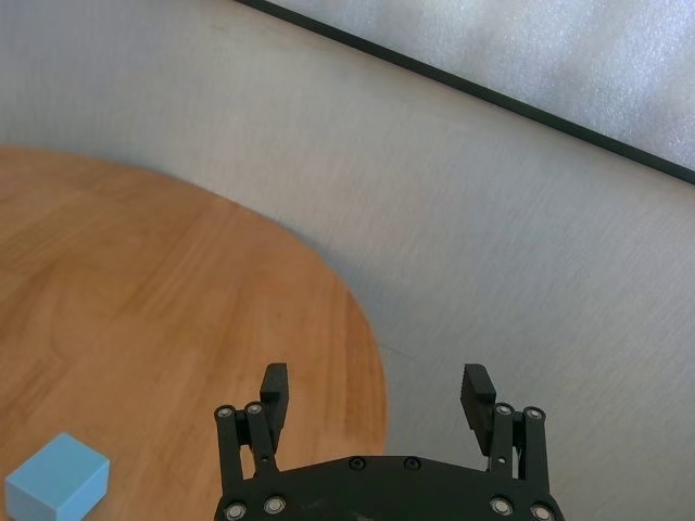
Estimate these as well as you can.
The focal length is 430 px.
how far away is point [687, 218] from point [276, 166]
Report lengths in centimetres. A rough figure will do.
48 centimetres
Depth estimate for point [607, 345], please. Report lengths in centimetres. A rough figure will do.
54 centimetres
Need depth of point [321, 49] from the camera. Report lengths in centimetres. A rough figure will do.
49 centimetres
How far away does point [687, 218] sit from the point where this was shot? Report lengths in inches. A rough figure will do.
18 inches
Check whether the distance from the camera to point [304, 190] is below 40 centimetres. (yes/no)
no
